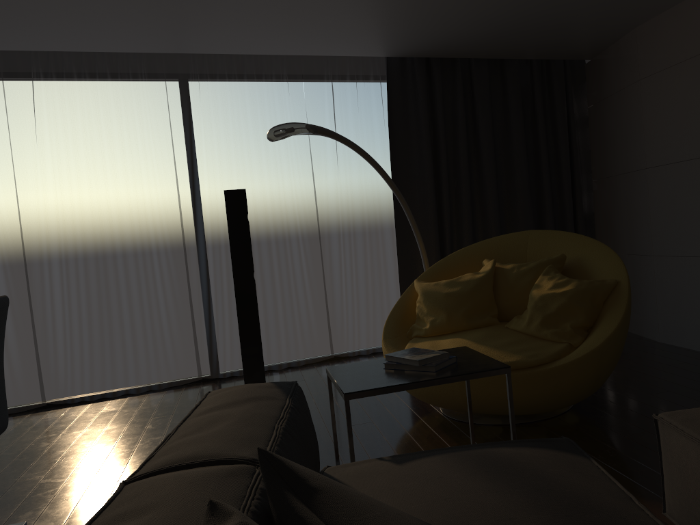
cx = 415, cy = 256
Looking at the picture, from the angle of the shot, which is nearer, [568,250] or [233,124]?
[568,250]

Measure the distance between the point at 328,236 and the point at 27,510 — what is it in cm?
308

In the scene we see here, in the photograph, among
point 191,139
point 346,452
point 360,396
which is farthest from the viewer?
point 191,139

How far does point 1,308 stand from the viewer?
2.35 meters

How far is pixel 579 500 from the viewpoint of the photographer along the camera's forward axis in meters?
1.38

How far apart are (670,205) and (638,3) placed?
147 centimetres

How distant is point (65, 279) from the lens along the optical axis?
4.50 m

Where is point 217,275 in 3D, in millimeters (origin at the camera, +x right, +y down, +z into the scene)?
(-1628, 152, 4915)

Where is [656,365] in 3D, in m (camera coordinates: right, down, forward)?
(1.65, 0.75, 4.13)

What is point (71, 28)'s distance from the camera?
3690 millimetres

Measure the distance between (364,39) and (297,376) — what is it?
2.64 metres

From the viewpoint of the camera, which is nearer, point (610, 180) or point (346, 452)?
point (346, 452)

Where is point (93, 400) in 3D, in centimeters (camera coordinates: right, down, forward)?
(-248, 111, 461)

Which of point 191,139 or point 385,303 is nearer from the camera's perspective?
point 191,139

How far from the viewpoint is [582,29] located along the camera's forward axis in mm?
4653

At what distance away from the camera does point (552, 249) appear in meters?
3.84

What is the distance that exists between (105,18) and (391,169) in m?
2.29

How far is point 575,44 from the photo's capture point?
16.6 feet

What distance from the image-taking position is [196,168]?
4.83 metres

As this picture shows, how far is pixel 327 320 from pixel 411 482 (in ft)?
12.4

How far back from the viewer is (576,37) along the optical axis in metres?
4.85

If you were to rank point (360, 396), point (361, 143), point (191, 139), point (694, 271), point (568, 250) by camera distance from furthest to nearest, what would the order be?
1. point (361, 143)
2. point (191, 139)
3. point (694, 271)
4. point (568, 250)
5. point (360, 396)

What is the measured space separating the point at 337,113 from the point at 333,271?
4.55 feet
